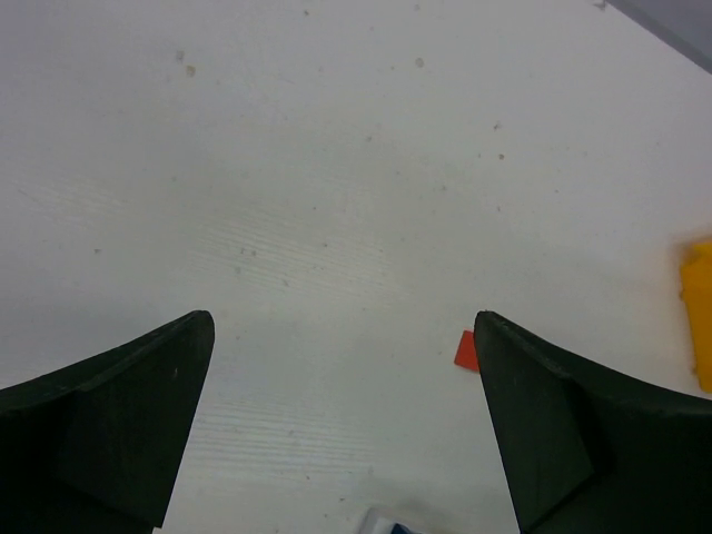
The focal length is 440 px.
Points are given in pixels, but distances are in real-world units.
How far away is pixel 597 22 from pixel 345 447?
1.568ft

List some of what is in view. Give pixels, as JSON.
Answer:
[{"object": "yellow bin", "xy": [699, 312]}, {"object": "lone red block", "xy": [466, 350]}]

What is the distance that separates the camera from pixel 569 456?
3.20 inches

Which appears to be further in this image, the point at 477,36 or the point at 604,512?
the point at 477,36

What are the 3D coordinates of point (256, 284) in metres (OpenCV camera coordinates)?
(-0.073, 0.009, 0.298)

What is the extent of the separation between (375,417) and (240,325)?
125mm

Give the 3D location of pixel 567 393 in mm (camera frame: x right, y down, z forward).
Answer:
(39, 23, 81)

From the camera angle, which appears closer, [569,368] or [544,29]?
[569,368]

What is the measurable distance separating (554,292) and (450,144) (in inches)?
6.93

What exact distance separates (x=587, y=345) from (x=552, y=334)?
2.08 inches

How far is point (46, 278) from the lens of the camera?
0.251 meters

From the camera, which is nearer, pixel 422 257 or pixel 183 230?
pixel 183 230

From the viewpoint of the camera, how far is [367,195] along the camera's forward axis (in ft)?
1.093

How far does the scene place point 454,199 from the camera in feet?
1.195

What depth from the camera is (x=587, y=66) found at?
433 millimetres

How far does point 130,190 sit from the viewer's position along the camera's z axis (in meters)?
0.270

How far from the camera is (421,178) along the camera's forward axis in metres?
0.352

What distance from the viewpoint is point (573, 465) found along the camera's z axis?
0.260ft
